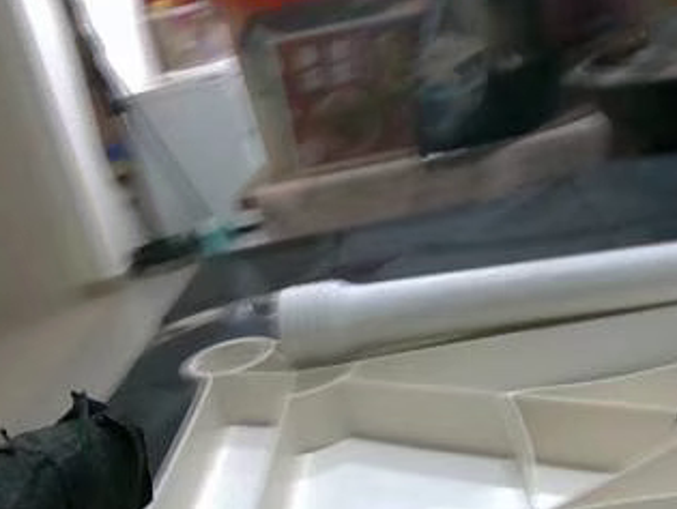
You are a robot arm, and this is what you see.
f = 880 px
Operator: What's the depth to the point at x=327, y=488?
Robot: Depth: 16.0 in.
Operator: I'd like to know the distance between the point at x=237, y=50 and the point at x=658, y=37.
Robot: It comes to 20.9 in.
Operator: How far is the point at x=278, y=222 from where the picture was taken?
Robot: It's about 47.0 in away.
Operator: How far away does the point at x=359, y=86 sit from the point where this was shot?
Robot: Approximately 46.3 in.
Operator: Which has the lower depth value, the point at x=658, y=37 or the point at x=149, y=391?
Robot: Should be the point at x=149, y=391.
Operator: How far back from the lens is the point at x=256, y=110?
Robot: 47.4 in or so.
Operator: what is distance of the point at x=237, y=50 to the camera
Robot: Estimated at 46.8 in.
